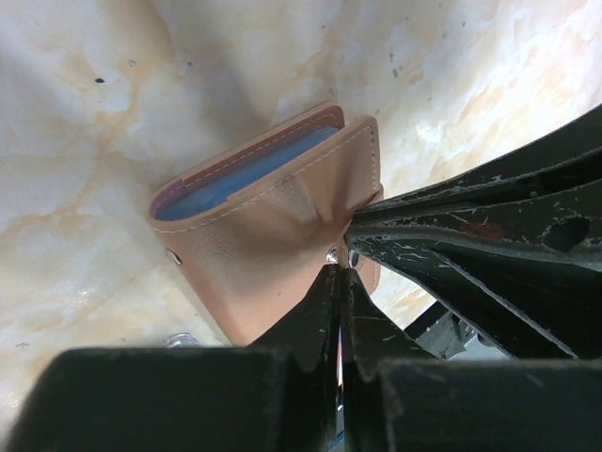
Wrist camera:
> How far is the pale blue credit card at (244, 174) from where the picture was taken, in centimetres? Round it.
12cm
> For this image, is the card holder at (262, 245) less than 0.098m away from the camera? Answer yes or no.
no
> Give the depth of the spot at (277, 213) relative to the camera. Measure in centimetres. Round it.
12cm
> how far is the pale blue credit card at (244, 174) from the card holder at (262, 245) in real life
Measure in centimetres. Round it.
2cm
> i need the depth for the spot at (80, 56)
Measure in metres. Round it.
0.09m
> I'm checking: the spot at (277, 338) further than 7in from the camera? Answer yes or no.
no
